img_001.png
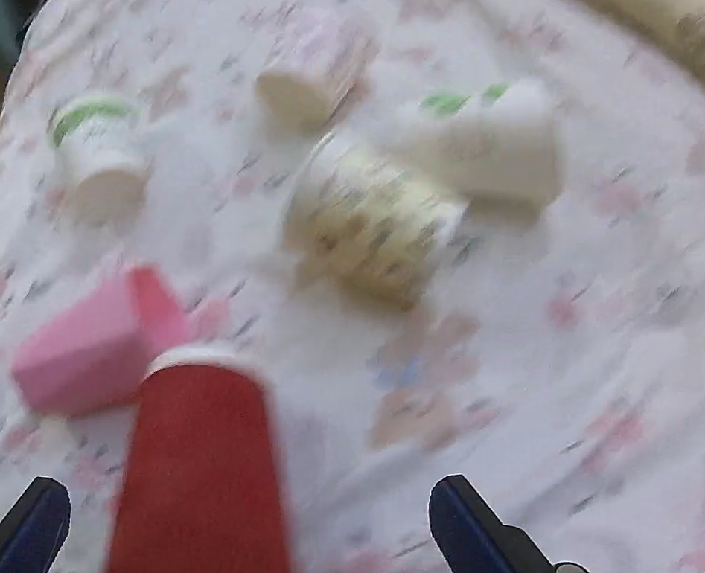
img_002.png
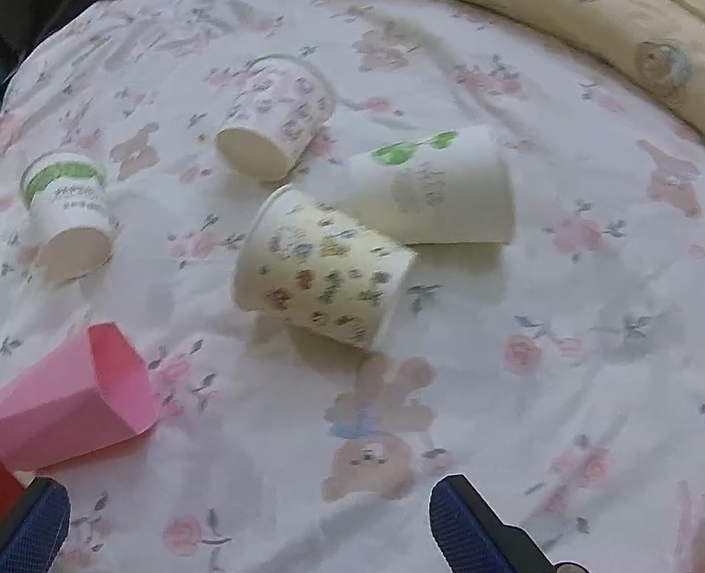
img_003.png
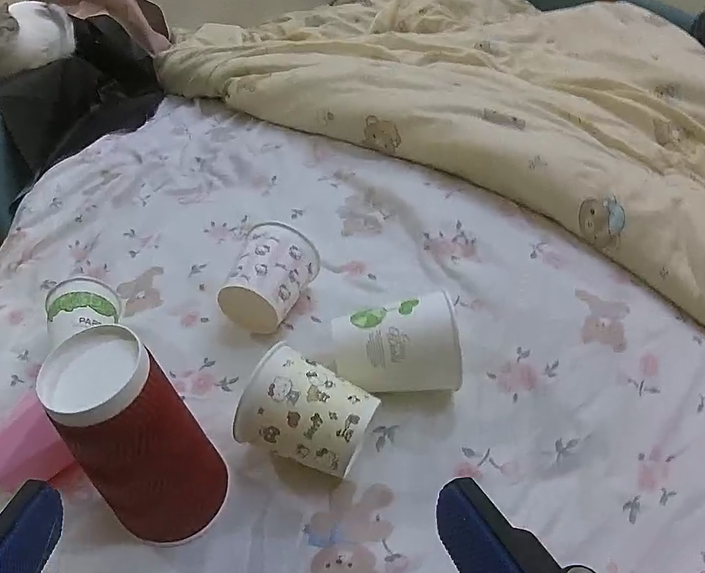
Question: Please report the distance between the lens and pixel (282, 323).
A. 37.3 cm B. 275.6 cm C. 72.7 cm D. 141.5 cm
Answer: A

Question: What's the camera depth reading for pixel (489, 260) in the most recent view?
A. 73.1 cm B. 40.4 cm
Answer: B

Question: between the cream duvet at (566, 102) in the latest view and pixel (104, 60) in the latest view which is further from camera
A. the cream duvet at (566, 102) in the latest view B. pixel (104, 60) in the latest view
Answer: B

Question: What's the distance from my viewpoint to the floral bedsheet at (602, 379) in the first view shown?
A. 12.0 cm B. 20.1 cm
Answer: B

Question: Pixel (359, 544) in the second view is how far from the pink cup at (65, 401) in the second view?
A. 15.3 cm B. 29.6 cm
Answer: A

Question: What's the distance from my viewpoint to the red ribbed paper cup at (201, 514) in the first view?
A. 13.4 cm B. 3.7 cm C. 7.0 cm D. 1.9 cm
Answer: A

